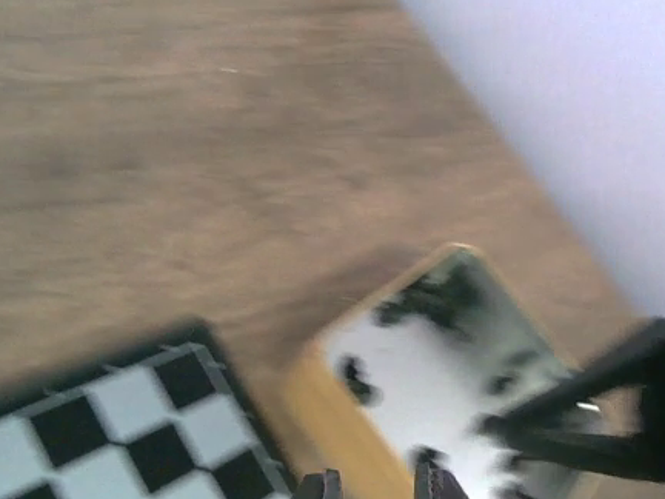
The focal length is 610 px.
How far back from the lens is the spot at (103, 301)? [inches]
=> 13.9
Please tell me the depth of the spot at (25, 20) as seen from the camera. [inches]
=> 17.5
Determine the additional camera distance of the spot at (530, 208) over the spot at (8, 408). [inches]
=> 13.9
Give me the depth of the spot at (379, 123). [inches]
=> 23.0
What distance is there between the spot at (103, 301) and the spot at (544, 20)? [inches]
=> 22.5
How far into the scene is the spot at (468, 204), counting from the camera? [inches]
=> 23.0
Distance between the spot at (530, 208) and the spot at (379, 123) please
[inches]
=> 7.4
